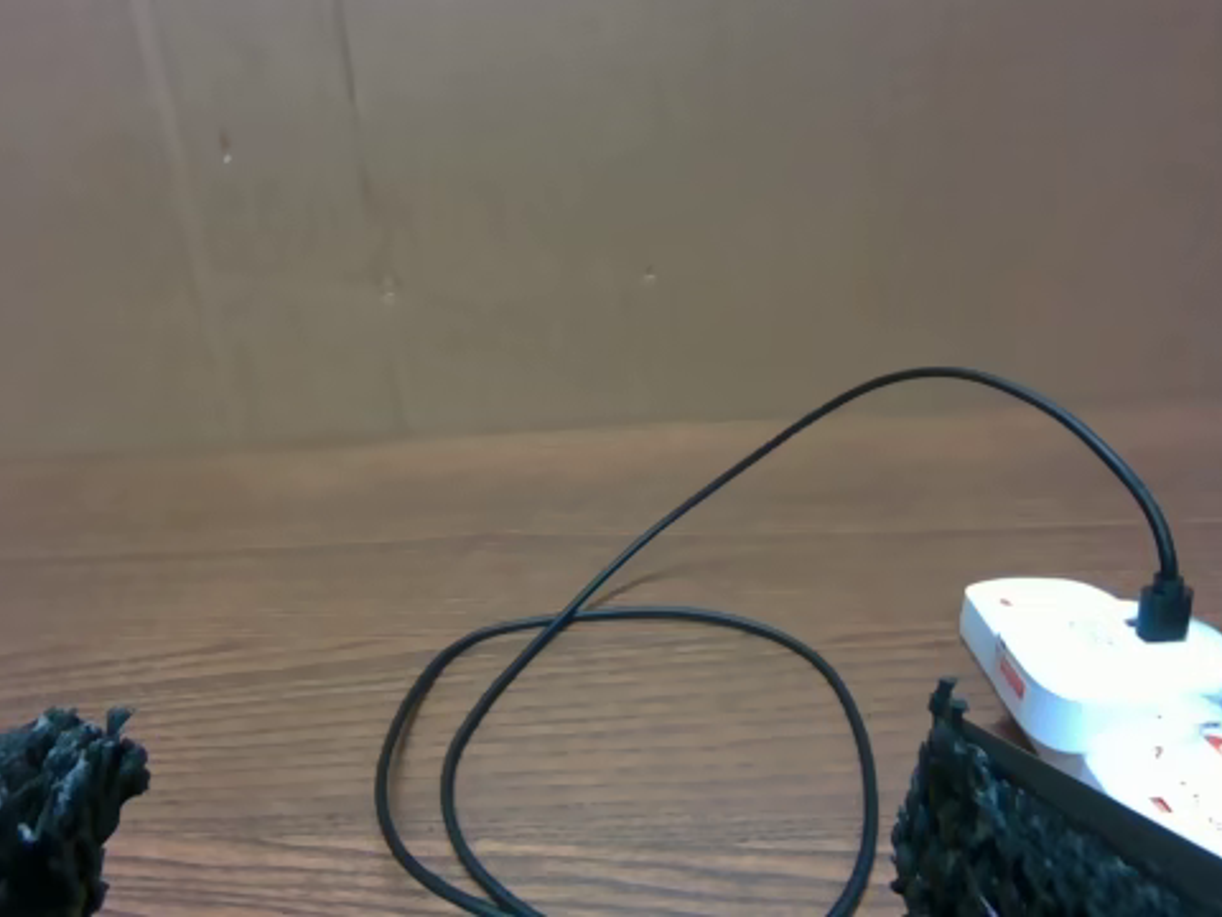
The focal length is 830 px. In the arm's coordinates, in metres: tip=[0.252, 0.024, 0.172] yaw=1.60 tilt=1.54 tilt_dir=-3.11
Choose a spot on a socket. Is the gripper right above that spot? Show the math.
Socket: pixel (1101, 648)
Spot straight below the gripper: below the image
Gap right in the image ≈ 0.188 m
Gap up in the image ≈ 0.156 m
Image right, in the arm's axes = (cos(yaw), sin(yaw)) = (cos(1.60), sin(1.60)) = (-0.029, 1.000)
Image up, in the arm's axes = (-sin(yaw), cos(yaw)) = (-1.000, -0.029)
Move = gap right × image right + gap up × image up = 0.188 × (-0.029, 1.000) + 0.156 × (-1.000, -0.029) = (-0.161, 0.183) m
Goal = tip + move = (0.252, 0.024) + (-0.161, 0.183) = (0.091, 0.207) m
Length of the move = √((-0.161)² + 0.183²) = 0.244 m
Lined up (within 0.02 m)? 0.244 ≥ 0.02, so no
